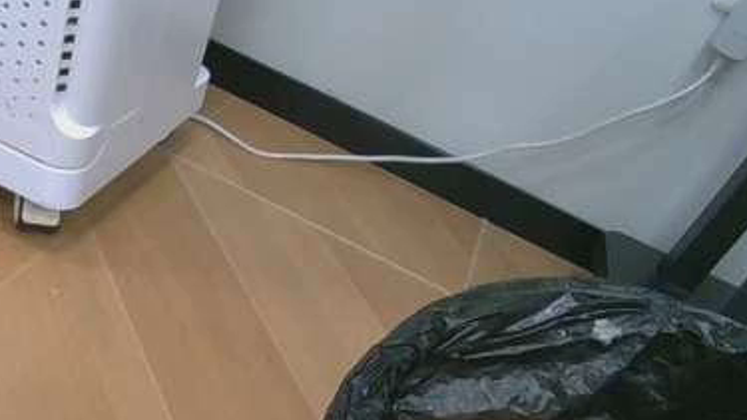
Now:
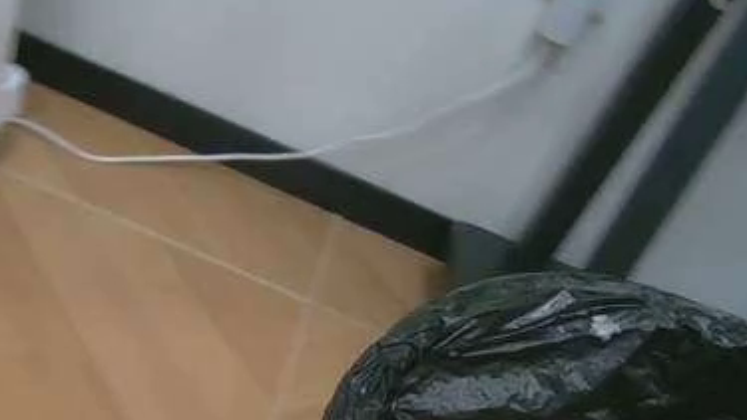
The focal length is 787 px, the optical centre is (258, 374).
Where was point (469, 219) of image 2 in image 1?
[622, 230]
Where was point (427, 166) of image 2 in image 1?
[582, 175]
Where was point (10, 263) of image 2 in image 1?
[192, 244]
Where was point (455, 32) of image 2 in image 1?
[623, 45]
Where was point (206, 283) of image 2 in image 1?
[365, 275]
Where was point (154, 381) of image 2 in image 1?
[321, 359]
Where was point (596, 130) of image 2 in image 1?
out of view
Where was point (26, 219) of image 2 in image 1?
[204, 206]
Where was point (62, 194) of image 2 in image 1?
[234, 184]
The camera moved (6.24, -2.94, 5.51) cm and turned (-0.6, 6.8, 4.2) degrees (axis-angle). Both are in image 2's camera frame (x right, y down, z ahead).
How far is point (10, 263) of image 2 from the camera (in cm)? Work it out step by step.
Match in image 1: (192, 244)
Lens distortion: small
Corrected for the turn = (192, 244) rotated by (0.6, -6.8, -4.2) degrees = (86, 242)
Shift in x = 86 - 10 = 76 px
Pixels from centre = 86 - 258 = -172 px
Depth = (focal length × move right - pixels from centre × move ahead) / shift = (787 × 6.24 - (-172) × 5.51) / 76 = (4910.88 - (-947.72)) / 76 = 5858.6 / 76 = 77.1 cm
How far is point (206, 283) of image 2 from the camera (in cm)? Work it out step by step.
Match in image 1: (365, 275)
Lens distortion: small
Corrected for the turn = (365, 275) rotated by (0.6, -6.8, -4.2) degrees = (263, 263)
Shift in x = 263 - 206 = 57 px
Pixels from centre = 263 - 258 = 5 px
Depth = (focal length × move right - pixels from centre × move ahead) / shift = (787 × 6.24 - 5 × 5.51) / 57 = (4910.88 - 27.55) / 57 = 4883.33 / 57 = 85.7 cm
